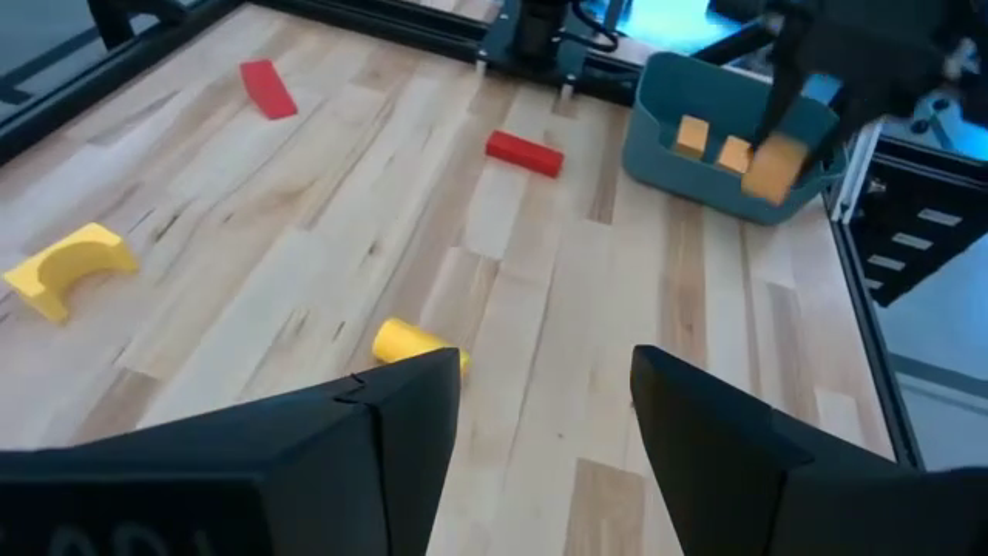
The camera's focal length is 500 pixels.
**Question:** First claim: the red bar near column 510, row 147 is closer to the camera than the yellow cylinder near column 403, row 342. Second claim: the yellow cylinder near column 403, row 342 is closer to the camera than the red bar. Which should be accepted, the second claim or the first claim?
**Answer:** the second claim

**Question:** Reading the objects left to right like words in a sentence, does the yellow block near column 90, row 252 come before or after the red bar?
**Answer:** before

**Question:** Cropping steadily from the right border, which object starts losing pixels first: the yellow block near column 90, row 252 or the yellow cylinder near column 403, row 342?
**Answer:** the yellow cylinder

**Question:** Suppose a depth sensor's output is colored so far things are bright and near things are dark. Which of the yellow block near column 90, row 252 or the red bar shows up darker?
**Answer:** the yellow block

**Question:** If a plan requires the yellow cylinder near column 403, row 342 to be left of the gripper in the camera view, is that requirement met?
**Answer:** yes

